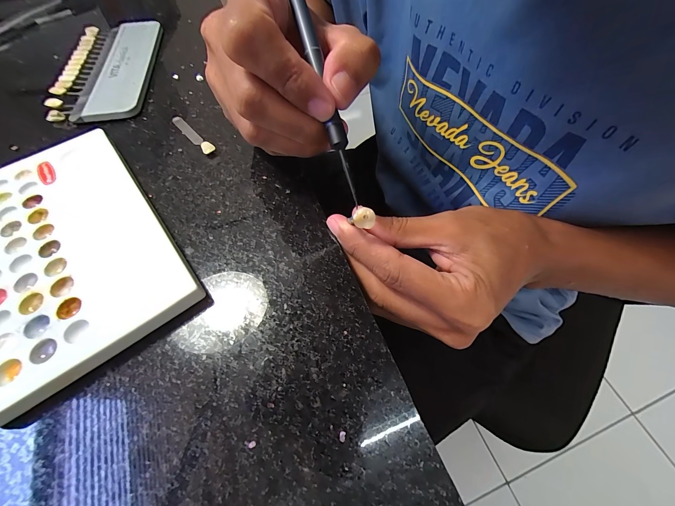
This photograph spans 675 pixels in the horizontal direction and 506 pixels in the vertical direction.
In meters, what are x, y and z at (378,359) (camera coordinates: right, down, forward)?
(0.018, 0.048, 0.127)

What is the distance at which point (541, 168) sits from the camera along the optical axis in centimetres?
20.2

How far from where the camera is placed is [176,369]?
0.127 metres

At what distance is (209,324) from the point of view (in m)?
0.136

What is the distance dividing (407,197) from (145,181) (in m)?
0.245

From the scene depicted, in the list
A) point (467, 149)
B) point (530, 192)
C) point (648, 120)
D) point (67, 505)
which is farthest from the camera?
point (467, 149)

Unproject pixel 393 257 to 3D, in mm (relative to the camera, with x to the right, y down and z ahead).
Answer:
(28, 2, 142)

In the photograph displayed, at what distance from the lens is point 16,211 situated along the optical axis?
0.161 m

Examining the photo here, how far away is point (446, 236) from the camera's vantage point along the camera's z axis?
159 millimetres

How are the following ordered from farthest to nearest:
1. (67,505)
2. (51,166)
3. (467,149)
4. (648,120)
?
(467,149) → (51,166) → (648,120) → (67,505)

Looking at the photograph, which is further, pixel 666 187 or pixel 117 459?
pixel 666 187

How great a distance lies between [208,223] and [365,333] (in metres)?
0.110

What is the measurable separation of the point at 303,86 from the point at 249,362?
12.2cm

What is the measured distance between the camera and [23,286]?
13.8 cm

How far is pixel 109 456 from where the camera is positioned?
0.111 meters

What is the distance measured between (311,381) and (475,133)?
8.73 inches

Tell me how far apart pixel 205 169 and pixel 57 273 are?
0.315 feet

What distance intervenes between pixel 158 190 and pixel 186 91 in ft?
0.357

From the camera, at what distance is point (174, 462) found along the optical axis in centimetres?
11.0

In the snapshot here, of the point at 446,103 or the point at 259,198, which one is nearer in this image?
the point at 259,198

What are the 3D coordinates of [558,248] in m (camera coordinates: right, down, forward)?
(0.135, -0.003, 0.174)

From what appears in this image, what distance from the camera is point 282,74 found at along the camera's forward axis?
115mm

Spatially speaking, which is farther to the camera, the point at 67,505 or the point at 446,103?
the point at 446,103
